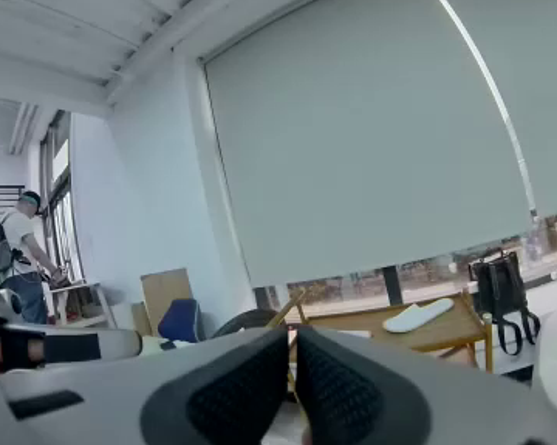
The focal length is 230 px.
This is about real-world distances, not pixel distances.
**Question:** How far apart, point to point, are the spot at <266, 322> and the spot at <163, 76>? Roughly is fine.
**Answer:** 2.0m.

**Question:** which is deeper the spot at <469, 237> or the spot at <266, 322>
**Answer:** The spot at <266, 322>.

**Question:** What's farther from the viewpoint: the spot at <285, 153> or the spot at <129, 207>?
**Answer:** The spot at <129, 207>.

**Question:** Estimate the real-world distance between the spot at <327, 214> and the spot at <285, 153>. Roughly is fine.
**Answer:** 0.5m.

**Question:** Which one is closer to the lens, the spot at <463, 50> or the spot at <163, 76>, in this image?
**Answer:** The spot at <463, 50>.

**Question:** How far away from the viewer does the spot at <327, 214> sit? Roughly is fine.
**Answer:** 1.3m.

